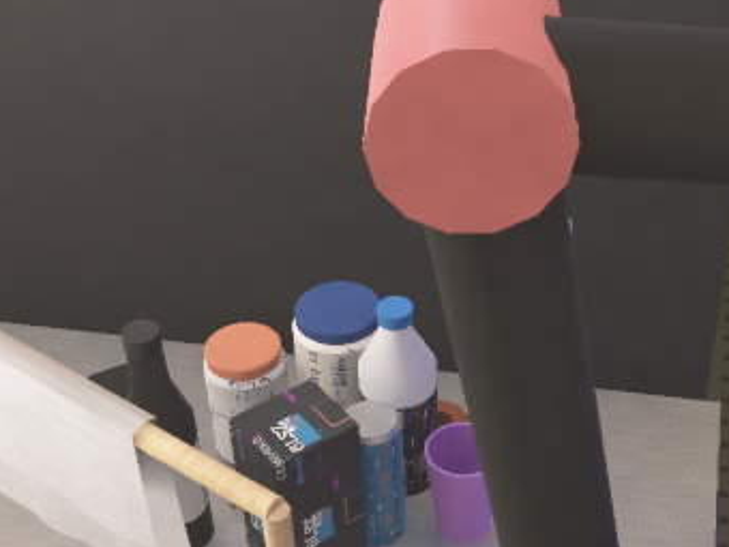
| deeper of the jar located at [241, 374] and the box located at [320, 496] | the jar |
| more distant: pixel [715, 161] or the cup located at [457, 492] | the cup located at [457, 492] |
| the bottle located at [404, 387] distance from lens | 42.5 inches |
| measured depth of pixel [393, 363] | 42.3 inches |
